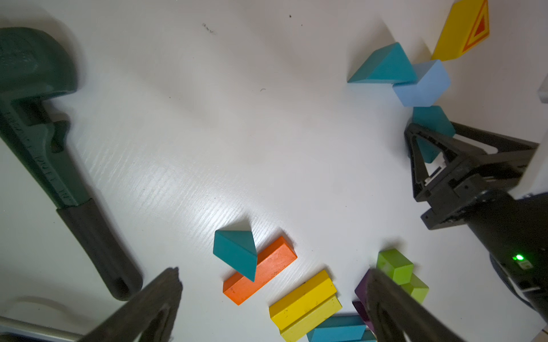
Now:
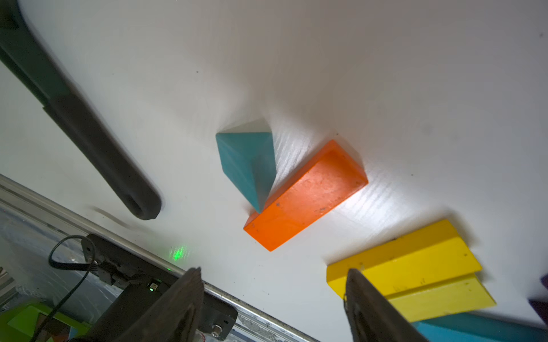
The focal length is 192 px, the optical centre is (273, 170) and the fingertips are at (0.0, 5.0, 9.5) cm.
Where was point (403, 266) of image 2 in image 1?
[309, 296]
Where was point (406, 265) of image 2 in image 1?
[310, 296]
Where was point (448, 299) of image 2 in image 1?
[326, 310]
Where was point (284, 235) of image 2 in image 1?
[250, 292]
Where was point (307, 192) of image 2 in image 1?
[269, 264]
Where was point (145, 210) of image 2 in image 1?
[133, 290]
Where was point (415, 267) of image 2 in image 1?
[313, 296]
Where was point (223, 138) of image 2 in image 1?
[220, 233]
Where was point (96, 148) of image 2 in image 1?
[104, 243]
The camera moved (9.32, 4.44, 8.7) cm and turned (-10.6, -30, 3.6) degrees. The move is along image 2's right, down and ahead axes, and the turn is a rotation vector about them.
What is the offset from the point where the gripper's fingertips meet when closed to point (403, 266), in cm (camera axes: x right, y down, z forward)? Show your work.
In image 1: (309, 296)
Lens distortion: small
Without the rotation = (309, 296) rotated by (10.6, 30, -3.6) degrees = (434, 270)
Parallax in x = 434 − 403 = 31 px
Pixels from centre = 434 − 273 = 161 px
Depth = (focal length × move right − pixels from centre × move ahead) ÷ parallax = (192 × 9.32 − 161 × 8.7) ÷ 31 = (1789.44 − 1400.7) ÷ 31 = 388.74 ÷ 31 = 12.5 cm
Right of the camera ≈ 8.5 cm
Down from the camera ≈ 5.9 cm
From the fingertips = (right, down, depth) − fingertips = (8.5, 5.9, 12.5) − (0.0, 5.0, 9.5) = (8.5, 0.9, 3.0) cm
Between the fingers? no
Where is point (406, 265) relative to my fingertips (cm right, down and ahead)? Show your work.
In image 1: (310, 296)
Lens distortion: small
Without the rotation = (310, 296) rotated by (10.6, 30, -3.6) degrees = (436, 271)
Parallax in x = 436 − 406 = 30 px
Pixels from centre = 436 − 273 = 163 px
Depth = (focal length × move right − pixels from centre × move ahead) ÷ parallax = (192 × 9.32 − 163 × 8.7) ÷ 30 = (1789.44 − 1418.1) ÷ 30 = 371.34 ÷ 30 = 12.4 cm
Right of the camera ≈ 8.7 cm
Down from the camera ≈ 5.7 cm
From the fingertips = (right, down, depth) − fingertips = (8.7, 5.7, 12.4) − (0.0, 5.0, 9.5) = (8.7, 0.7, 2.9) cm
Between the fingers? no
